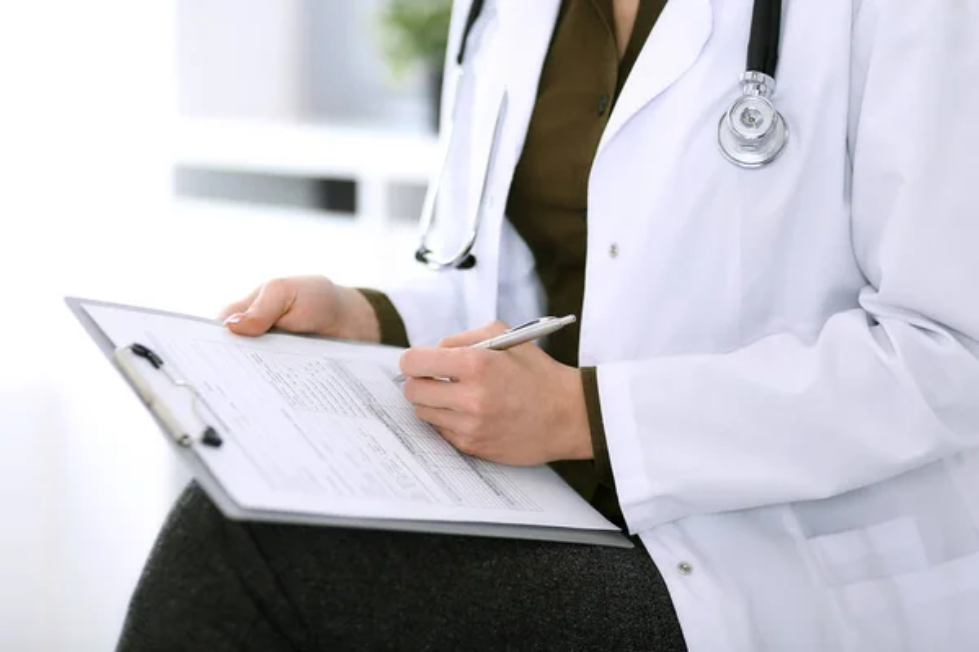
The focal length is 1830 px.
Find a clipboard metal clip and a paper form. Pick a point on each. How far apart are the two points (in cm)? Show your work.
Clipboard metal clip: pixel (157, 403), depth ≈ 101.8 cm
Paper form: pixel (335, 432), depth ≈ 107.5 cm
Difference across the image ≈ 9.6 cm
Depth difference = 107.5 − 101.8 = 5.7 cm
Distance = √(difference across the image² + depth difference²) = √(9.6² + 5.7²) = 11.2 cm
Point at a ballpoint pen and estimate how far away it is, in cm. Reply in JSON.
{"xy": [519, 334], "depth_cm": 113.0}
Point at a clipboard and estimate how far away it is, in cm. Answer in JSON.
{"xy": [208, 434], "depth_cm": 99.7}
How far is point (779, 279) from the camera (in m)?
1.186
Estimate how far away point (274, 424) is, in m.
1.052
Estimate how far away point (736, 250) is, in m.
1.177
